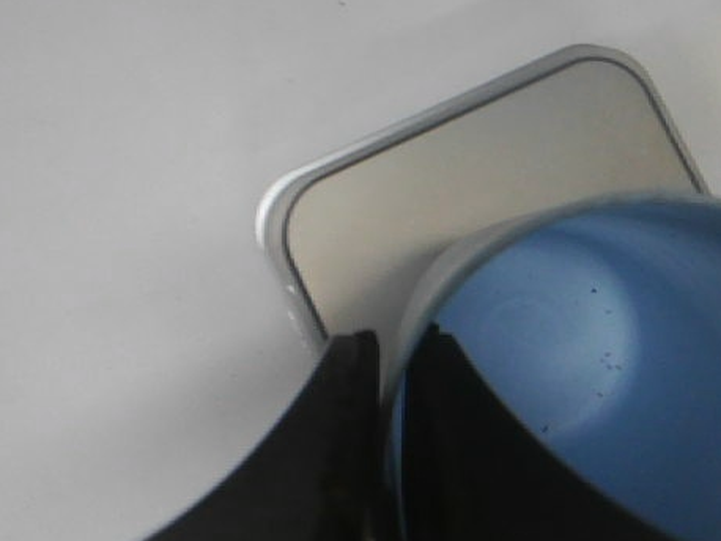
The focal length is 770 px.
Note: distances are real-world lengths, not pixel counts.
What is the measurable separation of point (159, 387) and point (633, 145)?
7.16 inches

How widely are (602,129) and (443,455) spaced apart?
19.7 centimetres

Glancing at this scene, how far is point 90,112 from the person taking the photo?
277mm

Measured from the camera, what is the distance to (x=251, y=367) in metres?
0.276

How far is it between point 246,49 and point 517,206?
117 mm

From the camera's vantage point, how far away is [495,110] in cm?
25.3

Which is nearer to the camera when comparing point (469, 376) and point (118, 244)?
point (469, 376)

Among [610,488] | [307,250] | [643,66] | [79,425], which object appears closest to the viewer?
[610,488]

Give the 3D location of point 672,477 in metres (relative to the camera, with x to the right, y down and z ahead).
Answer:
(0.070, 0.046, 0.177)

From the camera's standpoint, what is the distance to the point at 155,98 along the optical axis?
0.279 meters

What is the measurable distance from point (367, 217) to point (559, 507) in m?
0.179

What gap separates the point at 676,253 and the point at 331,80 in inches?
5.92

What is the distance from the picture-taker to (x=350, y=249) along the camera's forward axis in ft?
0.810

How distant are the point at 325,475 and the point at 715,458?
12.4cm

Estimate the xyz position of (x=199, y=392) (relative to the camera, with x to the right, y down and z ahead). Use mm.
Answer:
(-56, 42, 274)

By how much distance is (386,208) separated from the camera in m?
0.247

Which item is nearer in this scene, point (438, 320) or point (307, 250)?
point (438, 320)

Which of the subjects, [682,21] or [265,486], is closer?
[265,486]

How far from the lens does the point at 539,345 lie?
19.8 centimetres

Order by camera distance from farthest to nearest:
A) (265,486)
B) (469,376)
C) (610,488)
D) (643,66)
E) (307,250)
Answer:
1. (643,66)
2. (307,250)
3. (610,488)
4. (469,376)
5. (265,486)

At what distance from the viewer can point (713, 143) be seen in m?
0.296

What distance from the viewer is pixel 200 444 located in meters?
0.273

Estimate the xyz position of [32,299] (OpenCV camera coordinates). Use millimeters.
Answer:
(-112, 9, 271)
